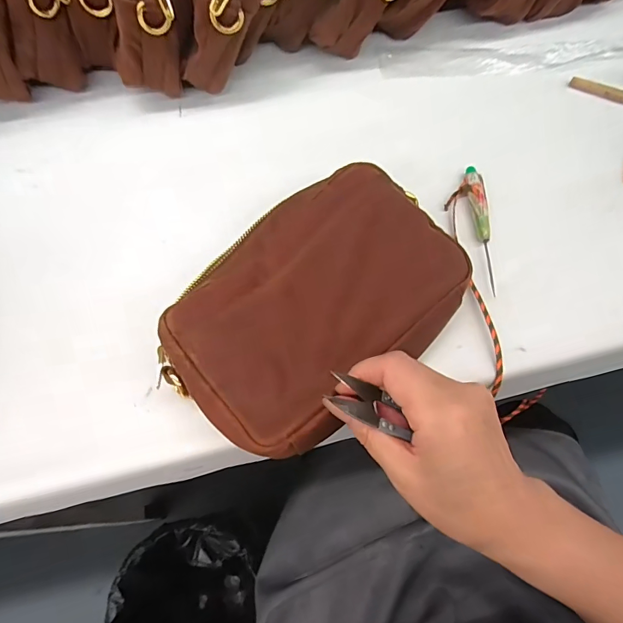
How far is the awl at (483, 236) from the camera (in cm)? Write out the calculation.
Edges: (464, 174), (495, 296)
True size: about 10.0 cm
Apparent size = sqrt((495 - 464)^2 + (296 - 174)^2) = 126 px
Focal length: about 430 px
Depth = focal length * true size / apparent size = 430 * 10.0 / 126 = 34.1 cm
